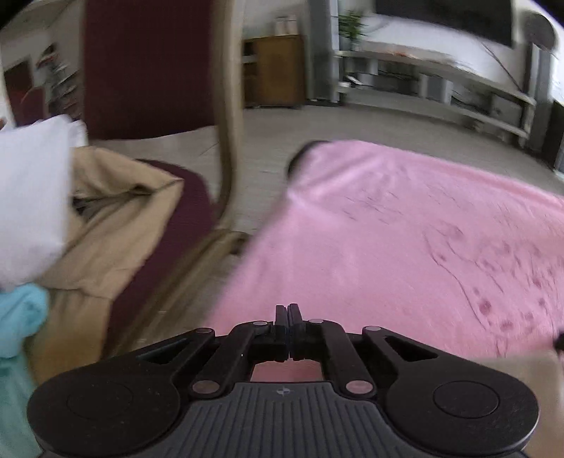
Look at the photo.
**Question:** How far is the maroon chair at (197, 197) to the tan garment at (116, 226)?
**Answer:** 8.2cm

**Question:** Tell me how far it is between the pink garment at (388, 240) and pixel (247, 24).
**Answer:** 246.6cm

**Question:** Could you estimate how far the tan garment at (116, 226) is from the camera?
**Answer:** 16.9cm

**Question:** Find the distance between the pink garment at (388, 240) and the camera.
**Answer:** 23.3cm

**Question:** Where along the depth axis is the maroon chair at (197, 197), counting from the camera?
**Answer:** 22.8cm

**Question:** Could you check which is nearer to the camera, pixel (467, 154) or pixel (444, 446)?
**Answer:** pixel (444, 446)

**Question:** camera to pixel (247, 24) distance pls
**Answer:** 166.4cm

